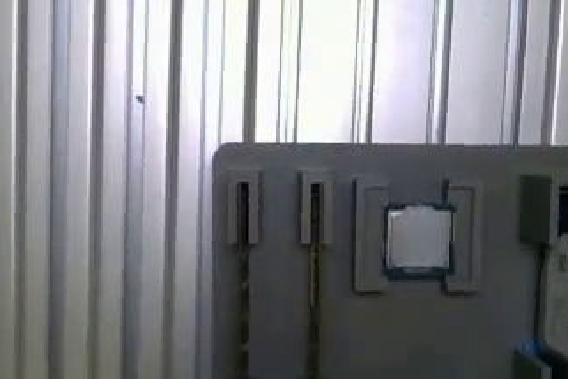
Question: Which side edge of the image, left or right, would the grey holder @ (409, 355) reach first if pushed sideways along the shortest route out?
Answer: Right.

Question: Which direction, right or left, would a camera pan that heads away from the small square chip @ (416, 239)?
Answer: Left.

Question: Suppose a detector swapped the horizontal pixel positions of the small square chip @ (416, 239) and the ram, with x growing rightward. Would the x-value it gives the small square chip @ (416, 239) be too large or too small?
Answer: Too small.

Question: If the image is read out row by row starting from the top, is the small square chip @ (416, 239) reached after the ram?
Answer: No.

